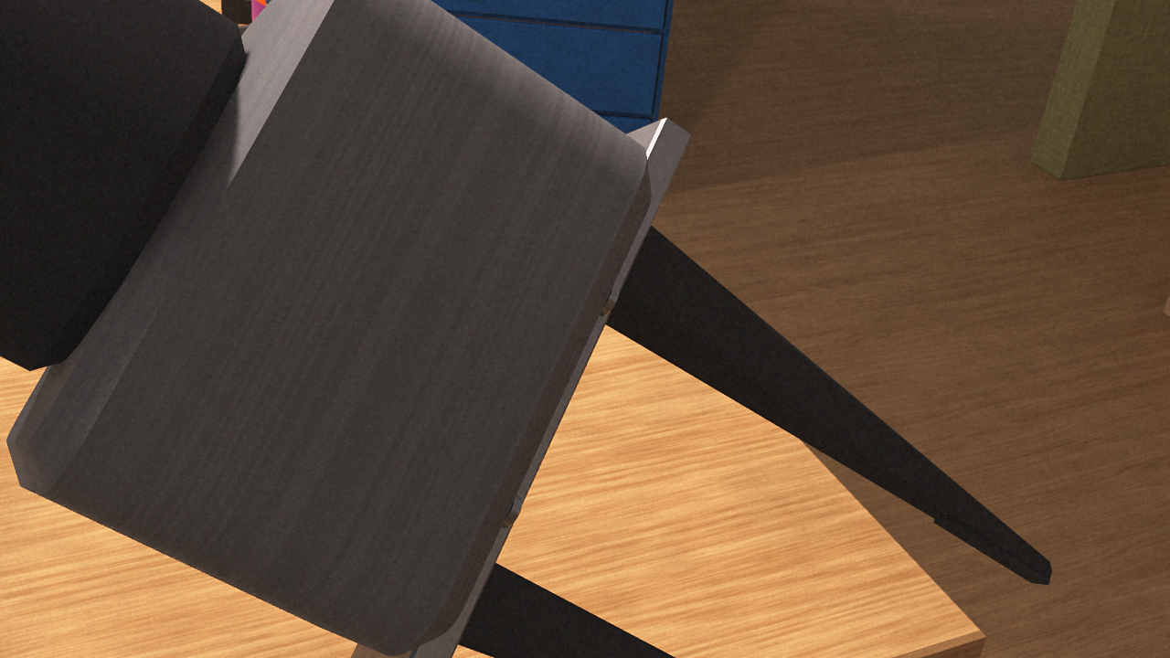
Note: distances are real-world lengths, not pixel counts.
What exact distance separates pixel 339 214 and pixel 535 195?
0.028m

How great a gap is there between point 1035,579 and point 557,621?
0.345 ft

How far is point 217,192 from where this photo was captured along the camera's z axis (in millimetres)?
171

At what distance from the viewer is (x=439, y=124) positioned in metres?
0.185

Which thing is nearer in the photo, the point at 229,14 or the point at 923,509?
the point at 923,509

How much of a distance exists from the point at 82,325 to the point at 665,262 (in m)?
0.089

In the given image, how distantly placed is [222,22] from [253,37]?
14 mm

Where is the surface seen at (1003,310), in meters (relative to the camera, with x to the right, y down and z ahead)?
(0.750, -0.034, 2.469)

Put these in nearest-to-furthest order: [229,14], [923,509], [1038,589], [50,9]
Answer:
[50,9] → [923,509] → [229,14] → [1038,589]

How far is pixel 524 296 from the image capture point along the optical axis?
0.189m

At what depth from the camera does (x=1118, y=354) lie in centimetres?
237.8

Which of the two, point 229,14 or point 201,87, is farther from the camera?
point 229,14

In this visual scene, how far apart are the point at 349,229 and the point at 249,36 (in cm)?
4.6

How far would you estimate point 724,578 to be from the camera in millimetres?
470

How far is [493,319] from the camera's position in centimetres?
18.6

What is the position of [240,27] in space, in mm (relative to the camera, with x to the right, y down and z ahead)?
(-185, -162, 739)

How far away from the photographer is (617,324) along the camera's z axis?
0.230 metres

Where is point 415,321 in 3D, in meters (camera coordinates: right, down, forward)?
(-0.022, -0.001, 0.181)

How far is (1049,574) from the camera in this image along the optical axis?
0.857 ft

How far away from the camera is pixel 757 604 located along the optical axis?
0.461 m

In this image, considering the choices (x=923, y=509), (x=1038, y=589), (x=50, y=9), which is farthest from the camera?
(x=1038, y=589)

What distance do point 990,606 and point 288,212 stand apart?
1.761m
